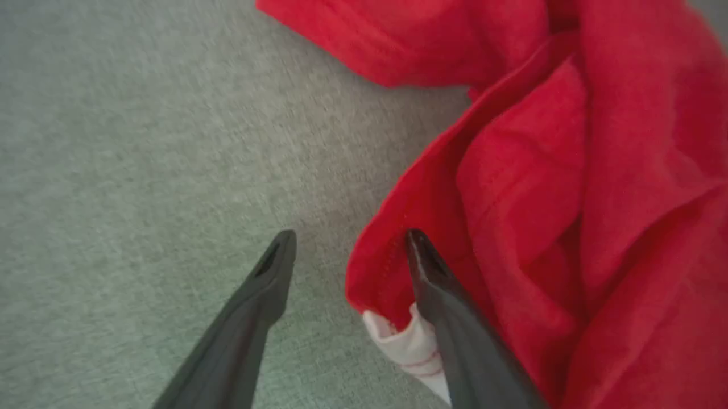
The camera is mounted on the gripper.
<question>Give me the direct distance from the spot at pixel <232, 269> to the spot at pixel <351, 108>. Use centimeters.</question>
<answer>7.8 cm</answer>
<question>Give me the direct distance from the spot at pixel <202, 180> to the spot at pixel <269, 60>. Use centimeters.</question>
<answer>5.6 cm</answer>
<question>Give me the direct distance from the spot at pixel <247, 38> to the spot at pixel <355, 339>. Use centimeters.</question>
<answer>13.1 cm</answer>
